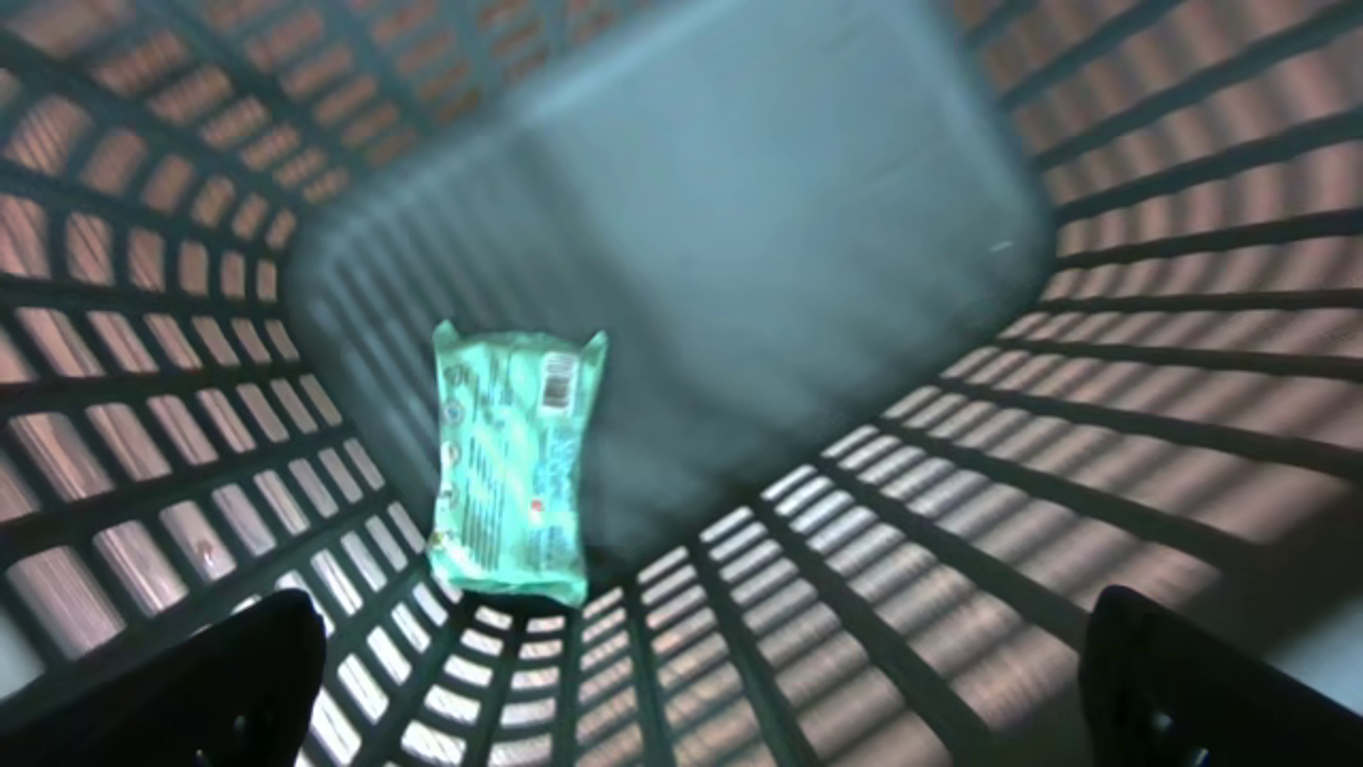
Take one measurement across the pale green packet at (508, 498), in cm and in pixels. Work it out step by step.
Real span ≈ 12.2 cm
Edge pixels: (502, 592), (520, 333)
Span in the image = √((520 − 502)² + (592 − 333)²) = 260 px
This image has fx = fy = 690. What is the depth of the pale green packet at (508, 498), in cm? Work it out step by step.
Depth = focal length × real span / span in the image = 690 × 12.2 / 260 = 32.4 cm
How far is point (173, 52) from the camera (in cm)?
20.5
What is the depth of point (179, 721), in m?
0.071
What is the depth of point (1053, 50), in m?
0.307
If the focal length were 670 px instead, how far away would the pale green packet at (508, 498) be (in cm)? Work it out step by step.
Depth = focal length × real span / span in the image = 670 × 12.2 / 260 = 31.4 cm
